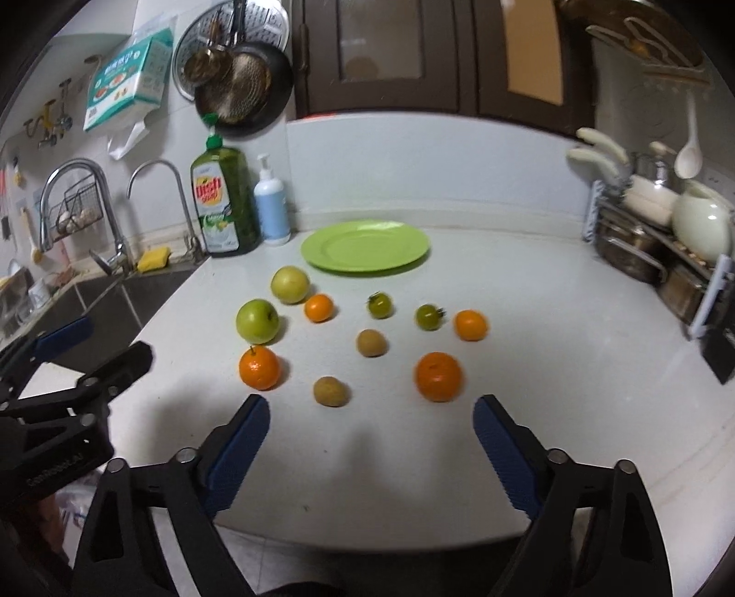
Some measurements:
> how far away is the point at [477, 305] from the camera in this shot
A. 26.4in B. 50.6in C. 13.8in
C
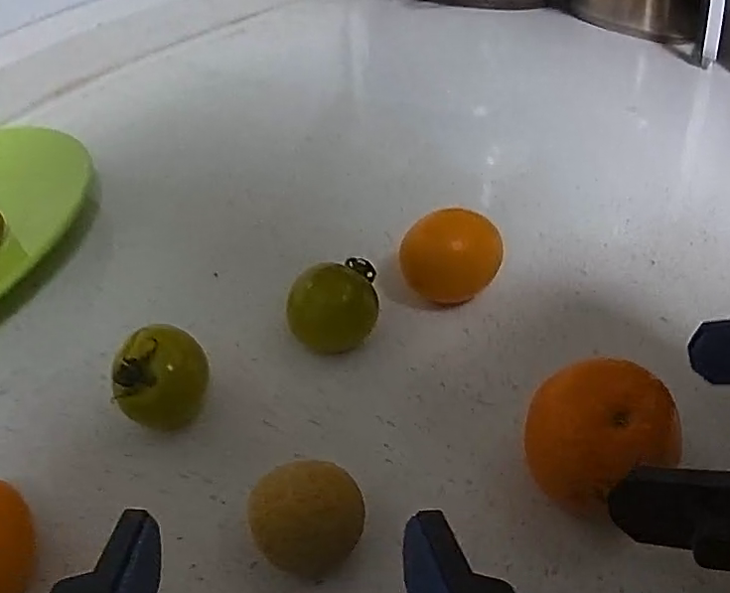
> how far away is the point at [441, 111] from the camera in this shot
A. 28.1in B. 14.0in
B
